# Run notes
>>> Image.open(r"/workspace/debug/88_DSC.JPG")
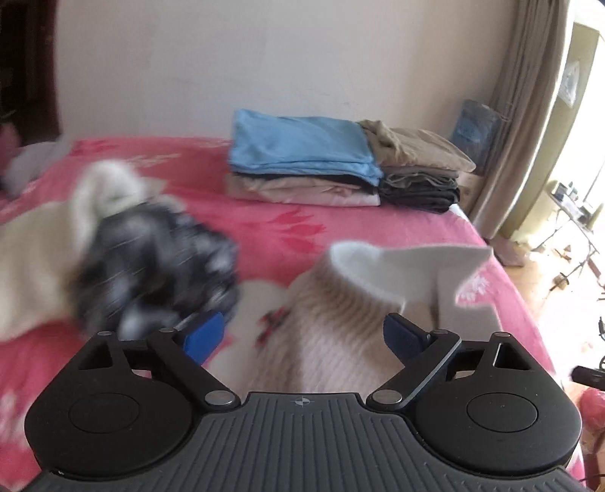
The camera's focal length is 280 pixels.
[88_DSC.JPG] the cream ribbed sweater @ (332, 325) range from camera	31 cm
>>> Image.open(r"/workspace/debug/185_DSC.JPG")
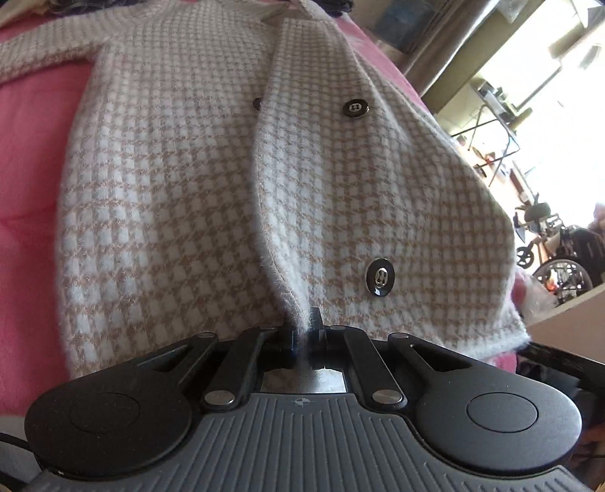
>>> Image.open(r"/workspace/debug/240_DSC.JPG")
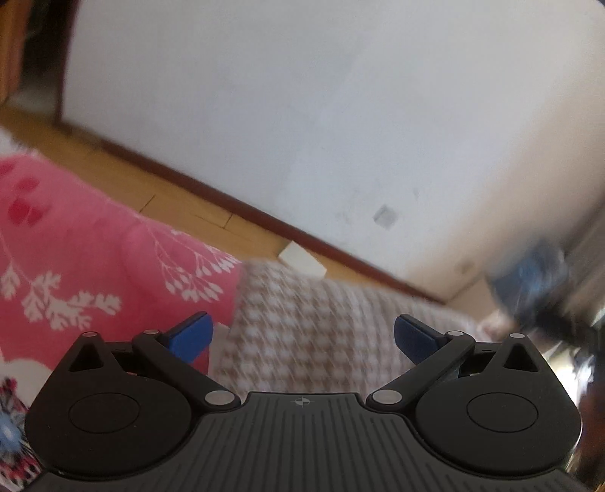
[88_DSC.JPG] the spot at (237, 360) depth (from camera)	29 cm
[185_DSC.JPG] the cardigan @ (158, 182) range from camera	16 cm
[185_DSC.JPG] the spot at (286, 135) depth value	20 cm
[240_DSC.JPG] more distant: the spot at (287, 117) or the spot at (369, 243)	the spot at (369, 243)
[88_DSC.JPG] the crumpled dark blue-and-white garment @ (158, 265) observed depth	25 cm
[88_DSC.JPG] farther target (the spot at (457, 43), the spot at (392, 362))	the spot at (457, 43)
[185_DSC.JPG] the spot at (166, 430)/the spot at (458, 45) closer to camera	the spot at (166, 430)
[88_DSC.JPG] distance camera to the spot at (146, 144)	56 cm
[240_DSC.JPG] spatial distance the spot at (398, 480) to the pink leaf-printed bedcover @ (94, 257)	39 cm
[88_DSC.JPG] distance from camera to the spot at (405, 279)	37 cm
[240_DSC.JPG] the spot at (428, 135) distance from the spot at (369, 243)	51 cm
